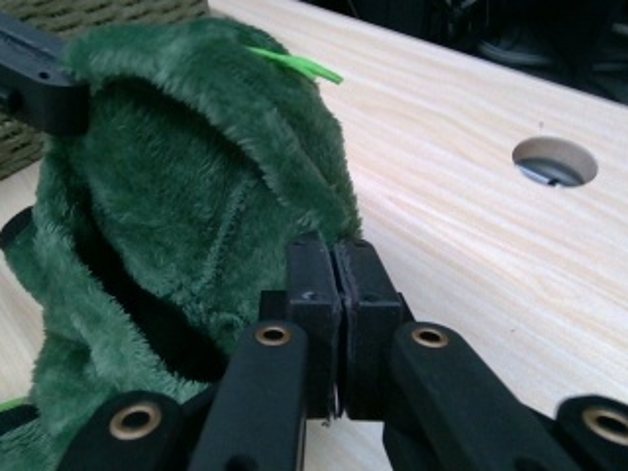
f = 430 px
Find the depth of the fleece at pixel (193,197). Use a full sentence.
The camera is separated from the fleece at pixel (193,197) by 138mm.
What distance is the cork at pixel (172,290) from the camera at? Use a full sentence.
There isn't a cork in this view.
